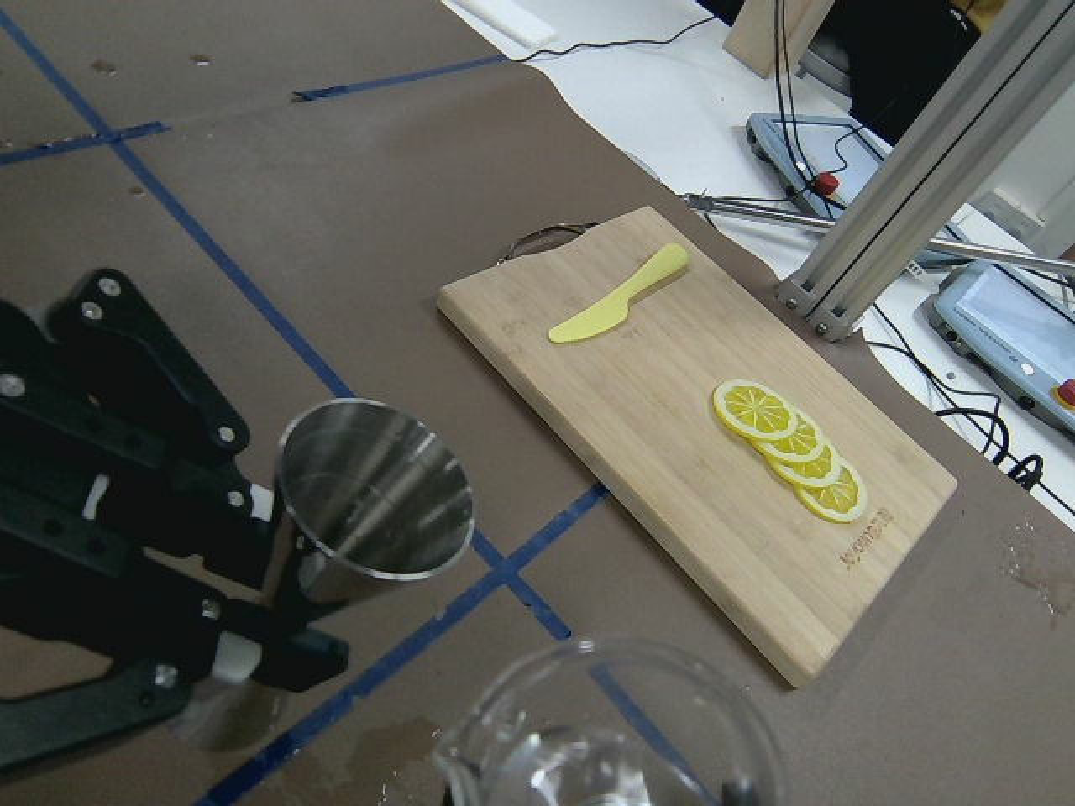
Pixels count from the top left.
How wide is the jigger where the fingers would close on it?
47mm
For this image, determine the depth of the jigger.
209mm
